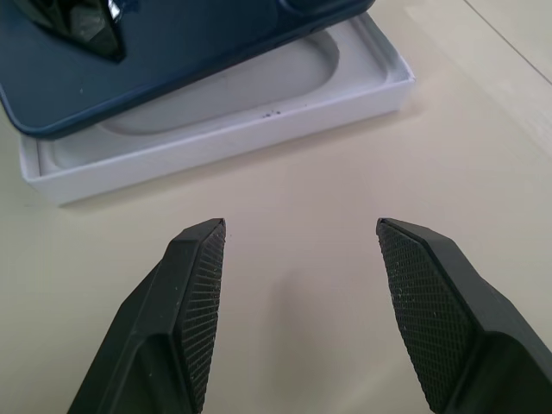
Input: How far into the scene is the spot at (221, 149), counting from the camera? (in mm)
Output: I'd say 169 millimeters.
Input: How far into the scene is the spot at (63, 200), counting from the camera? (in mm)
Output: I'd say 161 millimeters.
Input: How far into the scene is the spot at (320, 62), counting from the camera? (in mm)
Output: I'd say 198 millimeters.
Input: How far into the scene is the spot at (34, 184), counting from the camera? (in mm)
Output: I'd say 148 millimeters.
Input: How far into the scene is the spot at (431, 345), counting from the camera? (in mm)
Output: I'd say 70 millimeters.
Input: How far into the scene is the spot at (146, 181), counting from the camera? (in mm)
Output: I'd say 169 millimeters.
